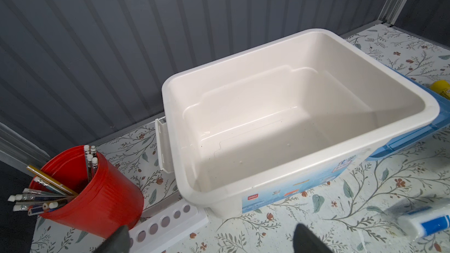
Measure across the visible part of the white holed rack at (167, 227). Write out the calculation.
True span ≈ 6.1 cm
Edge pixels: (152, 216), (170, 246)
Span in the image = √((170 − 152)² + (246 − 216)²) = 35 px
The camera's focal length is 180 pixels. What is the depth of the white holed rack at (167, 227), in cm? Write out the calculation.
Distance = focal length × true span / span in the image = 180 × 6.1 / 35 = 31.4 cm
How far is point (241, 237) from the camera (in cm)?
32.4
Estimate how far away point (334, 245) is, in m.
0.295
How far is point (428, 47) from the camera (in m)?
0.515
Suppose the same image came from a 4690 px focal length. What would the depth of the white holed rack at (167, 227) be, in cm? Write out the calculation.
Distance = focal length × true span / span in the image = 4690 × 6.1 / 35 = 817.4 cm
